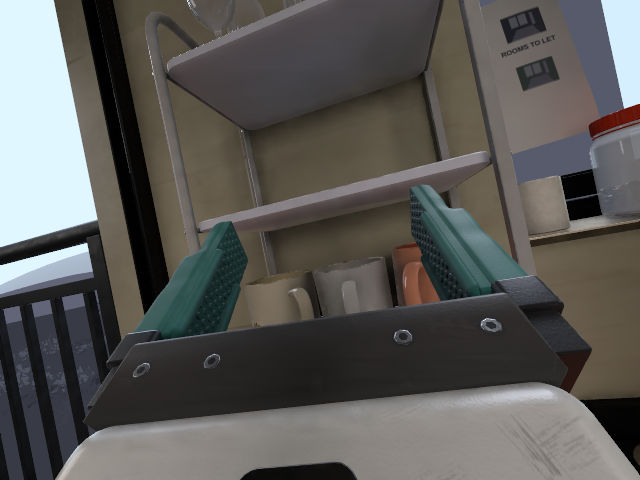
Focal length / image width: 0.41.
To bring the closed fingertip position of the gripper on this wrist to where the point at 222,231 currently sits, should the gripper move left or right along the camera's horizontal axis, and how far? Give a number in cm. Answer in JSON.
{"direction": "left", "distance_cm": 5.1}

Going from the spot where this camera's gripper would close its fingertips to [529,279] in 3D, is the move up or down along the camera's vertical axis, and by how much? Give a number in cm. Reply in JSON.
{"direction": "down", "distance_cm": 1.8}

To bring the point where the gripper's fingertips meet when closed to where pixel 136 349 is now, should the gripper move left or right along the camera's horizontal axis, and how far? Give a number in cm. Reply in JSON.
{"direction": "left", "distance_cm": 4.9}

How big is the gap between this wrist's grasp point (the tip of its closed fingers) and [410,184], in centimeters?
13.6

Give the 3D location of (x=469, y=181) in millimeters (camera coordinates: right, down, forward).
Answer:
(220, -86, 409)

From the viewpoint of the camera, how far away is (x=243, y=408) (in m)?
0.054

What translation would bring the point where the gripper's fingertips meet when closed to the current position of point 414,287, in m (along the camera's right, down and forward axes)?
(0.086, 0.051, 0.103)

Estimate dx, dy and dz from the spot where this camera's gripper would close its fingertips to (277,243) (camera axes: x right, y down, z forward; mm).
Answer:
(-76, 14, 334)

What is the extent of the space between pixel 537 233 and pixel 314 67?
0.391 meters

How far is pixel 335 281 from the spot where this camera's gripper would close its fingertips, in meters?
0.161

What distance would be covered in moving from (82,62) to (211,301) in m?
0.750

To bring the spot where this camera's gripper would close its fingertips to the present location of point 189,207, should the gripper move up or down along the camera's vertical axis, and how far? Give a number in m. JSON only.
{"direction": "up", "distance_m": 0.027}

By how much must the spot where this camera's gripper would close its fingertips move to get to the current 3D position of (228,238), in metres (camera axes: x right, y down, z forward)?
(-0.048, 0.007, -0.011)

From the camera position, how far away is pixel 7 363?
80.9 cm

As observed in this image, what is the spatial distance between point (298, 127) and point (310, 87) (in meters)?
0.097

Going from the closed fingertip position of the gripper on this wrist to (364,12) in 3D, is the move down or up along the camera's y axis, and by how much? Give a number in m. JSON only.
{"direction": "up", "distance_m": 0.212}

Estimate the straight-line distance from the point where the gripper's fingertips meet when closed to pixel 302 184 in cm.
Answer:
33.1

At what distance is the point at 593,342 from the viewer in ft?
1.250

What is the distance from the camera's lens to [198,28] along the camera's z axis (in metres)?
0.506

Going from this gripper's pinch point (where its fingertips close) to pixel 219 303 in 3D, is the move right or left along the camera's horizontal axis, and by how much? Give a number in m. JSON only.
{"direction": "left", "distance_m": 0.046}
